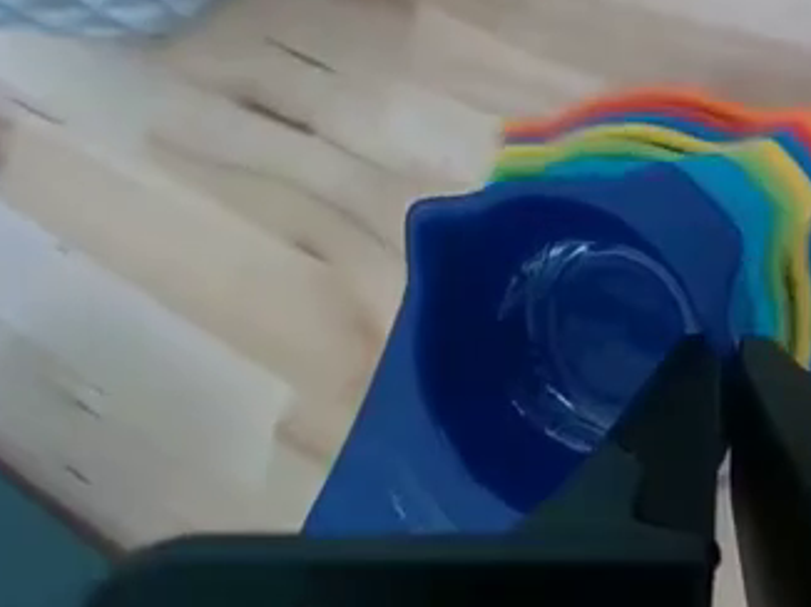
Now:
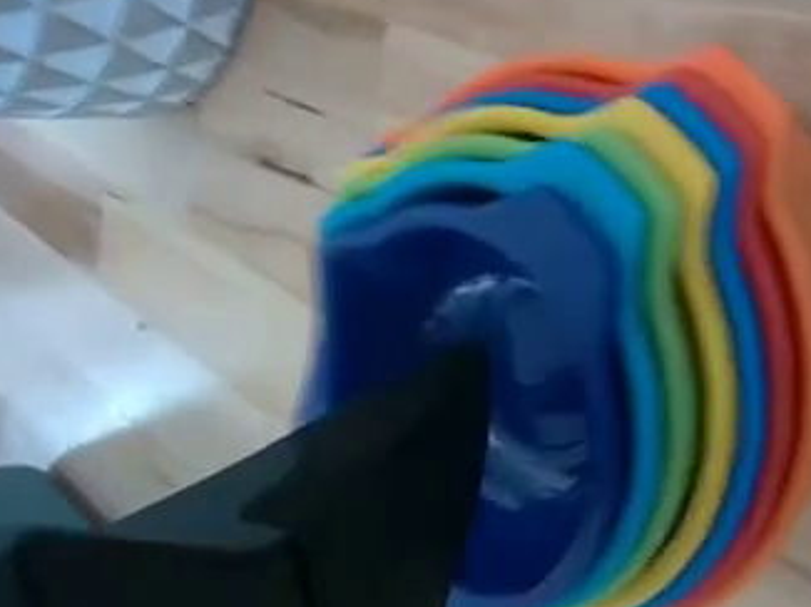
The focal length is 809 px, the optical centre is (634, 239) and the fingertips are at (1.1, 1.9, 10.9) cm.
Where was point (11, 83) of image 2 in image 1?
[18, 0]
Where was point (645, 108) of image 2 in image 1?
[777, 147]
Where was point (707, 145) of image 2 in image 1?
out of view
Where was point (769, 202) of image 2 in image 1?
out of view
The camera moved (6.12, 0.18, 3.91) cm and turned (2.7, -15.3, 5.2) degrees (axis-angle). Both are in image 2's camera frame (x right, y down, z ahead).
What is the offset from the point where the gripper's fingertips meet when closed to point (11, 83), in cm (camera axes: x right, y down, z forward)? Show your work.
Match in image 1: (18, 0)
Lens distortion: small
Corrected for the turn = (18, 0) rotated by (-2.7, 15.3, -5.2) degrees = (298, 111)
Disparity in x = 298 − 11 = 287 px
Pixels from centre = 298 − 634 = -336 px
Depth = (focal length × move right − pixels from centre × move ahead) / disparity = (809 × 6.12 − (-336) × 3.91) / 287 = (4951.08 − (-1313.76)) / 287 = 6264.84 / 287 = 21.8 cm
Right of the camera ≈ -17.0 cm
Down from the camera ≈ -4.3 cm
From the fingertips = (right, down, depth) − fingertips = (-17.0, -4.3, 21.8) − (1.1, 1.9, 10.9) = (-18.1, -6.2, 10.9) cm
If I closed now, would that point be between the fingertips? no
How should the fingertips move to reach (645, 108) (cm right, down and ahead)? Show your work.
Match in image 1: (777, 147)
Lens distortion: small
Corrected for the turn = (777, 147) rotated by (-2.7, 15.3, -5.2) degrees = (1007, 155)
Disparity in x = 1007 − 645 = 362 px
Pixels from centre = 1007 − 634 = 373 px
Depth = (focal length × move right − pixels from centre × move ahead) / disparity = (809 × 6.12 − 373 × 3.91) / 362 = (4951.08 − 1458.43) / 362 = 3492.65 / 362 = 9.6 cm
Right of the camera = (x − centre x) × depth / focal length = (645 − 634) × 9.6 / 809 = 0.1 cm
Down from the camera = (y − centre y) × depth / focal length = (108 − 239) × 9.6 / 809 = -1.6 cm
From the fingertips = (right, down, depth) − fingertips = (0.1, -1.6, 9.6) − (1.1, 1.9, 10.9) = (-1.0, -3.5, -1.3) cm
If I closed now, would that point be between the fingertips? no
